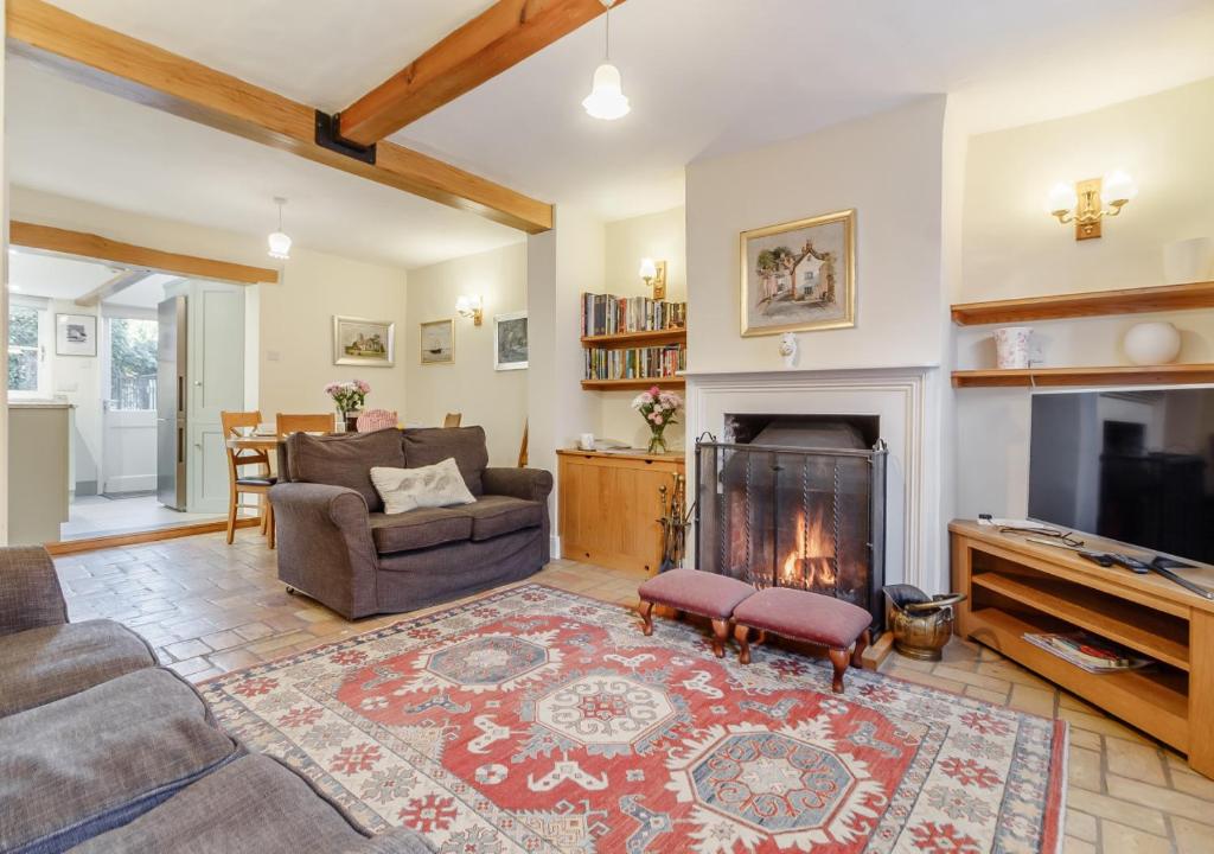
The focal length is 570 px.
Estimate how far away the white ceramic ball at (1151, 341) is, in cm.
245.7
